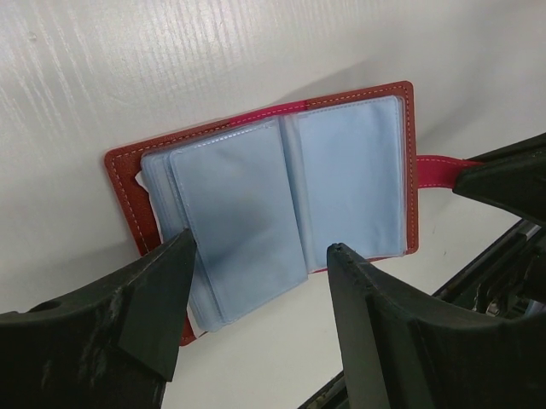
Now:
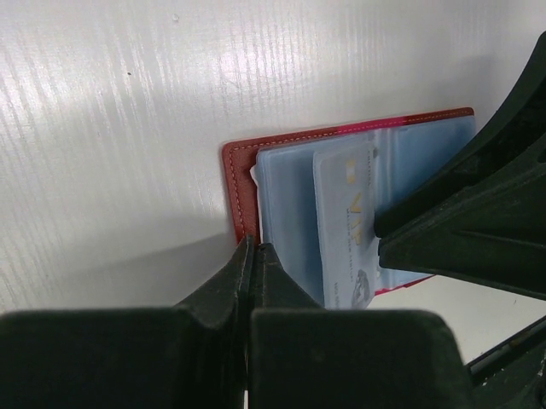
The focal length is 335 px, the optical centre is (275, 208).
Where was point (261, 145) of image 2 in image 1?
[147, 148]
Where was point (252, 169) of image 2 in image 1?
[138, 175]
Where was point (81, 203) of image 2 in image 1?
out of view
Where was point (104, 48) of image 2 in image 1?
out of view
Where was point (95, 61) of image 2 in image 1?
out of view
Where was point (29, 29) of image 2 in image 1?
out of view
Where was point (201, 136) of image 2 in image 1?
[76, 149]
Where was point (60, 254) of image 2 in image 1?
out of view
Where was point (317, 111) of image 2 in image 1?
[205, 102]
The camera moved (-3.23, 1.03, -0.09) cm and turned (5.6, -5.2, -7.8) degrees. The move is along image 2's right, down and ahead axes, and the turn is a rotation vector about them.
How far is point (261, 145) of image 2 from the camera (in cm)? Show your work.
Match in image 1: (147, 148)
Lens distortion: small
Corrected for the turn = (147, 148) rotated by (-5.6, 5.2, 7.8) degrees = (189, 168)
Shift in x = 189 - 261 = -72 px
Pixels from centre = 189 - 275 = -86 px
Depth = (focal length * move right - pixels from centre * move ahead) / shift = (335 * (-3.23) - (-86) * (-0.09)) / (-72) = (-1082.05 - 7.74) / (-72) = -1089.79 / (-72) = 15.1 cm
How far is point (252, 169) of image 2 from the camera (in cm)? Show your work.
Match in image 1: (138, 175)
Lens distortion: small
Corrected for the turn = (138, 175) rotated by (-5.6, 5.2, 7.8) degrees = (176, 193)
Shift in x = 176 - 252 = -76 px
Pixels from centre = 176 - 275 = -99 px
Depth = (focal length * move right - pixels from centre * move ahead) / shift = (335 * (-3.23) - (-99) * (-0.09)) / (-76) = (-1082.05 - 8.91) / (-76) = -1090.96 / (-76) = 14.4 cm
